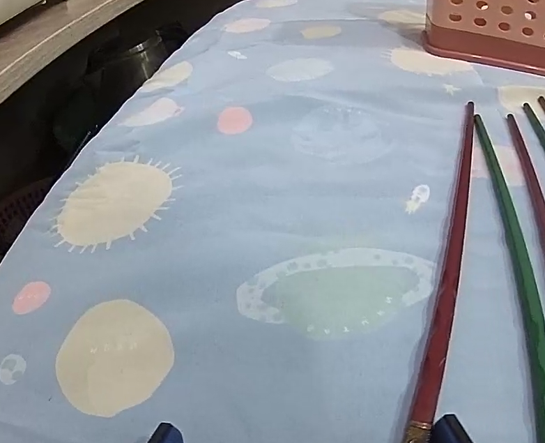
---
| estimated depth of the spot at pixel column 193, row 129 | 24.4cm |
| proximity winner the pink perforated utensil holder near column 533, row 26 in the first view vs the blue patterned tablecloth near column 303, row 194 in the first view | the blue patterned tablecloth |
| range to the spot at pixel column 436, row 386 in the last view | 11.6cm |
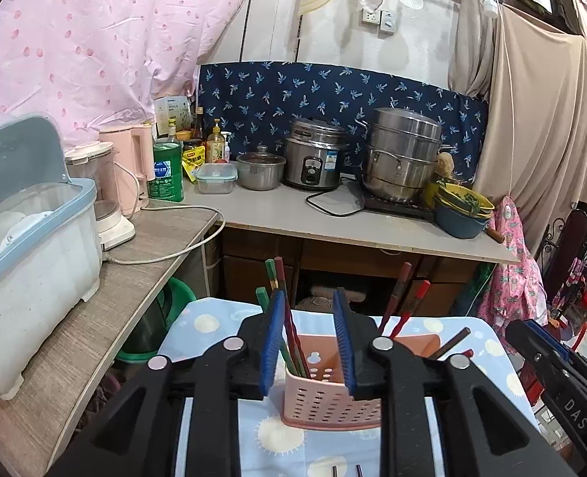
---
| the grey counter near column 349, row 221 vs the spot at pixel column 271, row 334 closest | the spot at pixel column 271, row 334 |
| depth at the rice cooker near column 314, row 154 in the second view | 89.5cm |
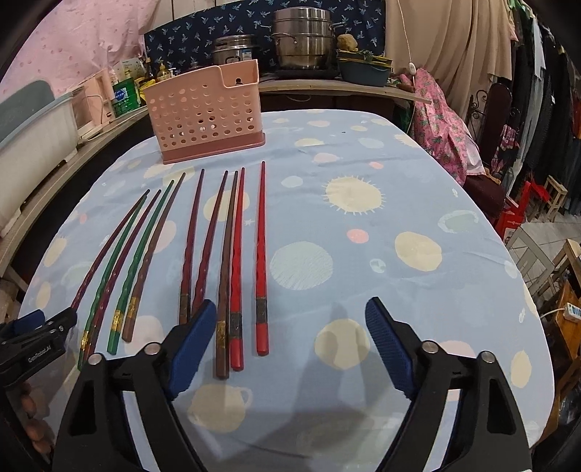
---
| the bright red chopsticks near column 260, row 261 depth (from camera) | 17.6cm |
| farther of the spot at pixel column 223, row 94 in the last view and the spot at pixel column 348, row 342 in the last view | the spot at pixel column 223, row 94 in the last view |
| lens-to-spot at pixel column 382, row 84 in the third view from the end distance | 26.2cm |
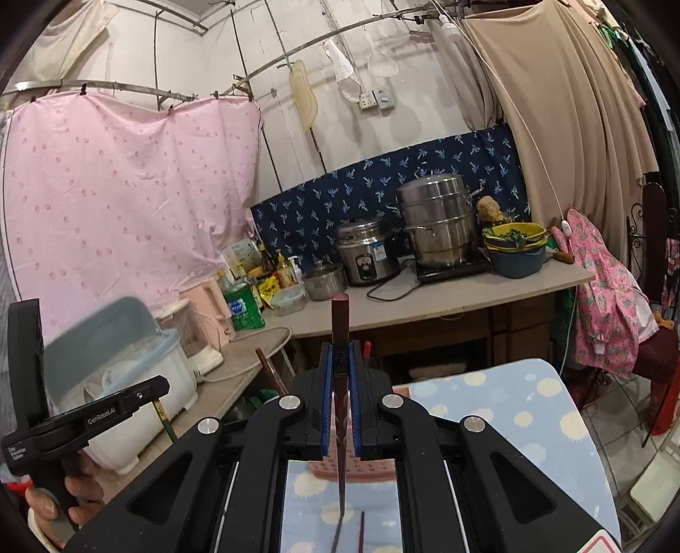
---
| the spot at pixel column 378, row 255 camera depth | 105.0cm |
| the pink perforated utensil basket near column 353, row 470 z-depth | 33.1cm |
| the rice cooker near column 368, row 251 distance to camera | 104.4cm |
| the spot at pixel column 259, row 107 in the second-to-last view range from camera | 29.9cm |
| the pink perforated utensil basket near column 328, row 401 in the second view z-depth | 23.8cm |
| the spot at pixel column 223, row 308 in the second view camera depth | 47.9cm |
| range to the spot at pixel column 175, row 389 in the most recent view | 49.7cm |
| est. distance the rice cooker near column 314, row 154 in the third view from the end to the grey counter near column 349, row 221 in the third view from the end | 29.0cm |
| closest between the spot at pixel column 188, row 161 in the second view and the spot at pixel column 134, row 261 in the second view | the spot at pixel column 134, row 261 in the second view |
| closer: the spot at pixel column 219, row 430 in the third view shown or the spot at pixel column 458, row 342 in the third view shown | the spot at pixel column 219, row 430 in the third view shown |
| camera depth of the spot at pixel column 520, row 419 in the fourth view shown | 32.5cm |
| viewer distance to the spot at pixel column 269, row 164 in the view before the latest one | 28.6cm |
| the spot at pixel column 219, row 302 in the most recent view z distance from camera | 83.8cm |
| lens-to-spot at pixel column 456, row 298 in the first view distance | 14.0cm |
